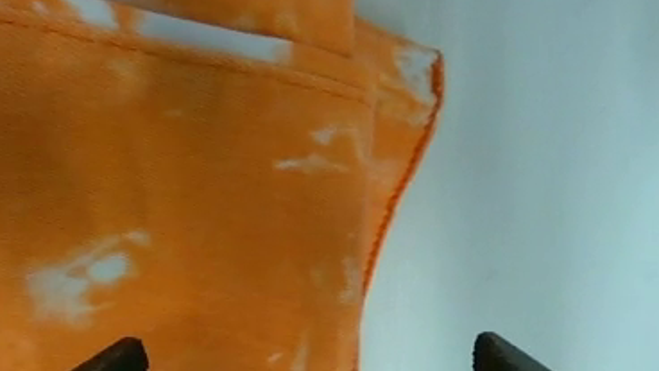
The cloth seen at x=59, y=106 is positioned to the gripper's left.
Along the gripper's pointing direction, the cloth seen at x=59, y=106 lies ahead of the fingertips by 3 centimetres.
